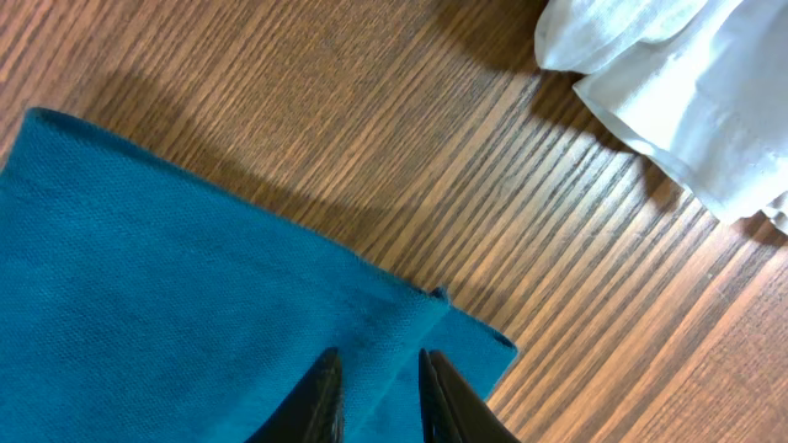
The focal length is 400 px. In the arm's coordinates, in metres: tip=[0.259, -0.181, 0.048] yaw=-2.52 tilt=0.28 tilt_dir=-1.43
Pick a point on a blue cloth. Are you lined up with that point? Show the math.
Blue cloth: at (179, 300)
Spot straight below the gripper: (372, 292)
Offset right in the image: about -0.066 m
Offset up in the image: about -0.001 m
Image right, in the arm's axes = (cos(yaw), sin(yaw)) = (cos(-2.52), sin(-2.52)) = (-0.813, -0.582)
Image up, in the arm's axes = (-sin(yaw), cos(yaw)) = (0.582, -0.813)
Move = offset right * image right + offset up * image up = -0.066 * (-0.813, -0.582) + (-0.001) * (0.582, -0.813) = (0.053, 0.039) m
New position = tip + move = (0.259, -0.181) + (0.053, 0.039) = (0.312, -0.142) m
Distance to move = sqrt(0.053^2 + 0.039^2) = 0.066 m
Lined up (within 0.02 m)? 0.066 >= 0.02, so no
